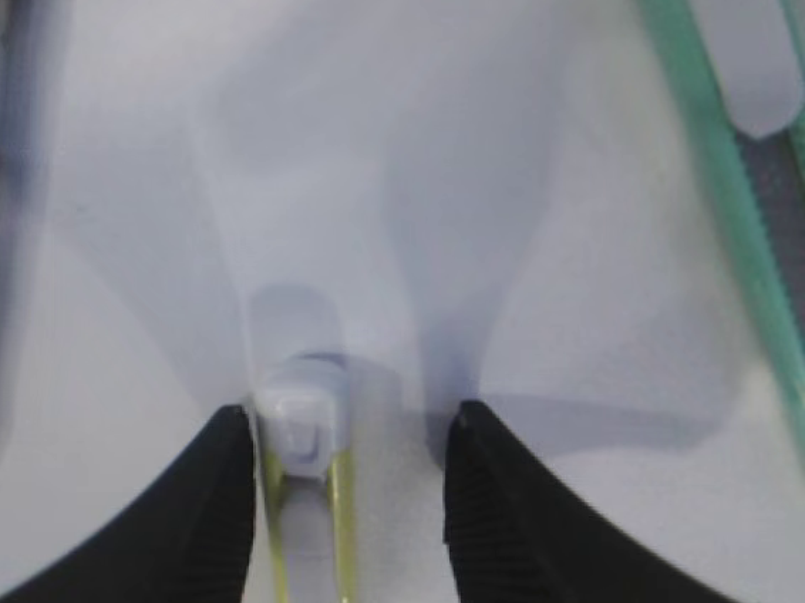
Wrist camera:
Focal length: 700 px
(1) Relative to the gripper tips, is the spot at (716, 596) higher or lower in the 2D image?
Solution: lower
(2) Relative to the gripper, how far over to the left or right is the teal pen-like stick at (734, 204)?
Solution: right 53 mm
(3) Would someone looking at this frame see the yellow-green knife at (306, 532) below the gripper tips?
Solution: yes
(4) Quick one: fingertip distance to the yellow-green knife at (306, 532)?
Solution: 19 mm
